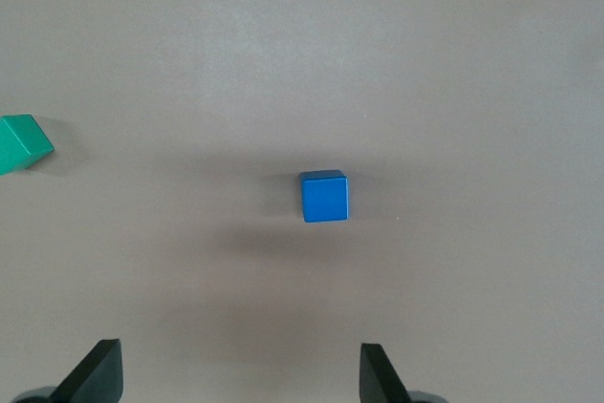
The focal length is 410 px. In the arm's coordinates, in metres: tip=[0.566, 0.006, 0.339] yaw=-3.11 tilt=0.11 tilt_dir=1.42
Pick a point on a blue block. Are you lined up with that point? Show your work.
Blue block: at (325, 186)
Spot straight below the gripper: (264, 189)
Error right in the picture ≈ 0.068 m
Error up in the picture ≈ 0.012 m
Picture right, in the arm's axes = (cos(yaw), sin(yaw)) = (cos(-3.11), sin(-3.11)) = (-1.000, -0.032)
Picture up, in the arm's axes = (-sin(yaw), cos(yaw)) = (0.032, -1.000)
Move = error right × picture right + error up × picture up = 0.068 × (-1.000, -0.032) + 0.012 × (0.032, -1.000) = (-0.068, -0.014) m
Target = tip + move = (0.566, 0.006) + (-0.068, -0.014) = (0.498, -0.008) m
Length of the move = √((-0.068)² + (-0.014)²) = 0.069 m
Lined up (within 0.02 m)? 0.069 ≥ 0.02, so no
